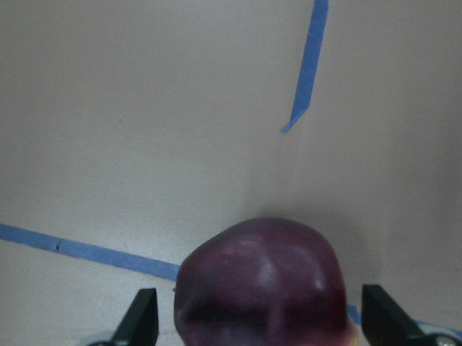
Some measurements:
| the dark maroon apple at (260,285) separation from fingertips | 11 millimetres |
